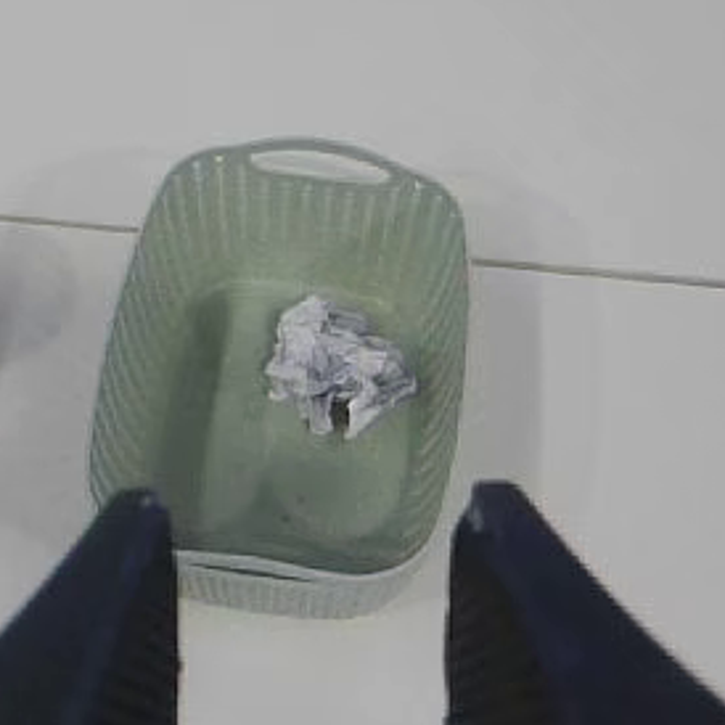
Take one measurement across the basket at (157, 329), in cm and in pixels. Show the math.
Physical span: about 22.2 cm
Edges: (247, 608), (320, 142)
Span in the image = sqrt((320 - 247)^2 + (608 - 142)^2) = 472 px
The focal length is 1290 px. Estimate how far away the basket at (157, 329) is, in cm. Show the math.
Depth = focal length * physical span / span in the image = 1290 * 22.2 / 472 = 60.7 cm
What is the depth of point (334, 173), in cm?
64.0
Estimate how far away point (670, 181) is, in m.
0.741
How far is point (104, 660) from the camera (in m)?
0.085
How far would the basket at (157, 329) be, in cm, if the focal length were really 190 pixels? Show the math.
Depth = focal length * physical span / span in the image = 190 * 22.2 / 472 = 8.9 cm
